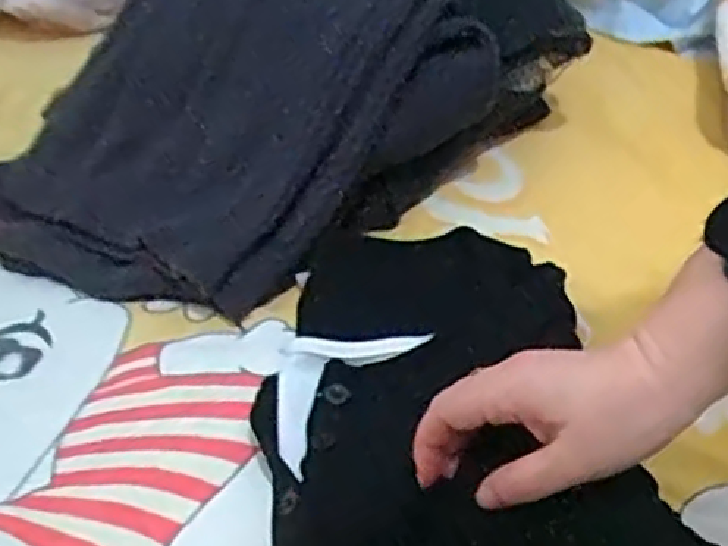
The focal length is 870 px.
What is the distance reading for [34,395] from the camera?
18.87 inches

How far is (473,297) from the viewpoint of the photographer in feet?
1.665

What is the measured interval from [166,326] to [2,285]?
101mm

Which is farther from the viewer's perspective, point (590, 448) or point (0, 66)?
point (0, 66)

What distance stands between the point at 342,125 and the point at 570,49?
183 mm

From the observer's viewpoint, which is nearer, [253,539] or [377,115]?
[253,539]

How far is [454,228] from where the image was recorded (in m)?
0.567

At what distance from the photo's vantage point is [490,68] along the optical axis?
57.8 centimetres

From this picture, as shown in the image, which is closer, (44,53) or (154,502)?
(154,502)

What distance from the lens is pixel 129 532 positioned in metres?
0.419

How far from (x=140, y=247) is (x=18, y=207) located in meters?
0.098

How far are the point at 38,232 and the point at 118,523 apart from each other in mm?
216

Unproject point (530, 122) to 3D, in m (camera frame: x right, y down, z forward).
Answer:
(0.127, -0.114, 0.660)

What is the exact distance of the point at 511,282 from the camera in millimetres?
513

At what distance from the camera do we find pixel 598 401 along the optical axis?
35.2 cm

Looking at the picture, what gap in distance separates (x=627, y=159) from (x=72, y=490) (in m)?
0.434

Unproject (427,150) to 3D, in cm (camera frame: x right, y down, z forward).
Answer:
(4.3, -8.0, 57.5)

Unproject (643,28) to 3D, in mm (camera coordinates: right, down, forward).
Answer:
(238, -207, 732)

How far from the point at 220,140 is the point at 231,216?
0.049 meters

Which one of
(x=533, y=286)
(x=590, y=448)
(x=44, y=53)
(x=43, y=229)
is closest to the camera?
(x=590, y=448)

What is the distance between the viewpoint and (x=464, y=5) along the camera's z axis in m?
0.583

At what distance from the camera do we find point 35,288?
1.766 ft

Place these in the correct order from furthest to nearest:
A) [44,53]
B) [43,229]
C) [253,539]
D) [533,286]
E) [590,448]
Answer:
[44,53]
[43,229]
[533,286]
[253,539]
[590,448]
